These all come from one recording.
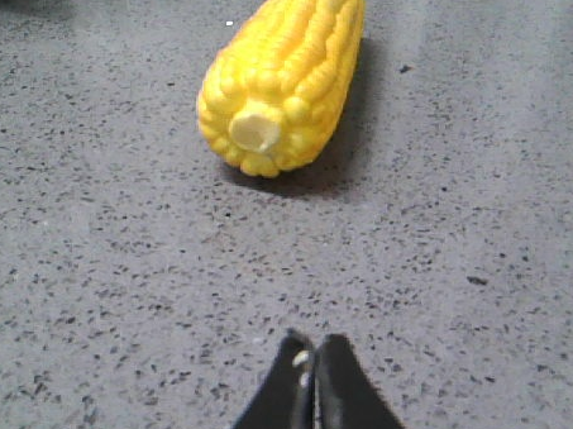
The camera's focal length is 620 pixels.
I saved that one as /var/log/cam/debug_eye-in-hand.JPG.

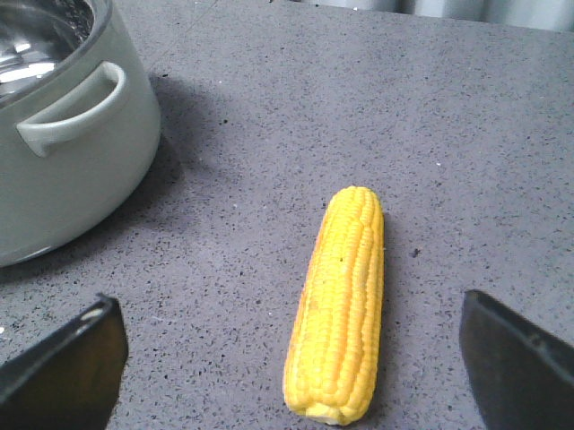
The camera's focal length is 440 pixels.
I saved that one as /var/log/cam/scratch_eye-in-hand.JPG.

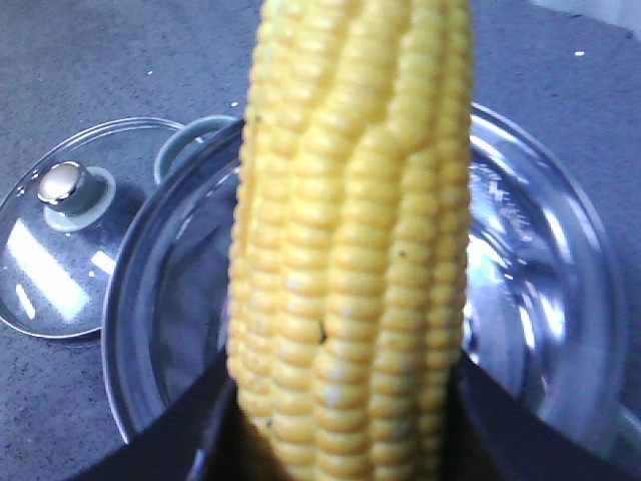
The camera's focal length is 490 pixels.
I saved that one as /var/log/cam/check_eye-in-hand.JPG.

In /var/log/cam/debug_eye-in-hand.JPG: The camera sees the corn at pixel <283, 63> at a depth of 8 inches.
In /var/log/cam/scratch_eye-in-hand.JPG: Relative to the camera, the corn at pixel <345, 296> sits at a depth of 10 inches.
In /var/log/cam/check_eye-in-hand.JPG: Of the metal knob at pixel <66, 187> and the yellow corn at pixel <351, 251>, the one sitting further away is the metal knob.
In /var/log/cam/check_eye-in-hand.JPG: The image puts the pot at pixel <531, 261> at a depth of 9 inches.
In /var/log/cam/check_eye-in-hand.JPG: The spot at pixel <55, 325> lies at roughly 16 inches from the camera.
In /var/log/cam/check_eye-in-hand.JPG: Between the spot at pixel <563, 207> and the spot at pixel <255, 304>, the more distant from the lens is the spot at pixel <563, 207>.
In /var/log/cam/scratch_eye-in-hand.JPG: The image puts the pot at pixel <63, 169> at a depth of 11 inches.
